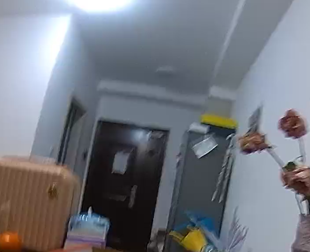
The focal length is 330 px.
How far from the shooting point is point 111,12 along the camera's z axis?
322.3cm

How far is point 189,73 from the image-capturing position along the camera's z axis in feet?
14.335

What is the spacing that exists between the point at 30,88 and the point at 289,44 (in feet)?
7.908

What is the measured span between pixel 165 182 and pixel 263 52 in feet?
9.222

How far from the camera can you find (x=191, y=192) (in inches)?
132.47

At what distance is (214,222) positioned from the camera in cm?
325.5

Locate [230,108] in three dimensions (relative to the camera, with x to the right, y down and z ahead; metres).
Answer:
(0.974, -0.249, 4.234)

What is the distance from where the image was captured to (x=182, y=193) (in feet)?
11.040

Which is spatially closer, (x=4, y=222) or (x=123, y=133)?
(x=4, y=222)

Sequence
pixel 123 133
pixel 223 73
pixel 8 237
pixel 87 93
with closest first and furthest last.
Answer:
1. pixel 8 237
2. pixel 223 73
3. pixel 87 93
4. pixel 123 133

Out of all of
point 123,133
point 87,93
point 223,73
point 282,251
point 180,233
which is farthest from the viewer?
point 123,133

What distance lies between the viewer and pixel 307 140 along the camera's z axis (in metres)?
1.512

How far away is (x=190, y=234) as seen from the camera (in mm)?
2946

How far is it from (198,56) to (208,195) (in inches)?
64.57

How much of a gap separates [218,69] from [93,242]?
3237mm

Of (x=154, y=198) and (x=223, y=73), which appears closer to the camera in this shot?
(x=223, y=73)

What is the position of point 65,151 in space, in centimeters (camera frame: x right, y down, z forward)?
(-118.9, 29.9, 423.9)

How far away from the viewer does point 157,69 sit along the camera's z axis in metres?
4.454

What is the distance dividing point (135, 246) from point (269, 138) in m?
3.340

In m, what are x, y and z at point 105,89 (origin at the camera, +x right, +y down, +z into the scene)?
(-0.796, -0.611, 5.245)

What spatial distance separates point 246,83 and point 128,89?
7.328 ft

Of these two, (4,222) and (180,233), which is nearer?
(4,222)

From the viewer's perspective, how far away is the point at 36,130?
3.086m
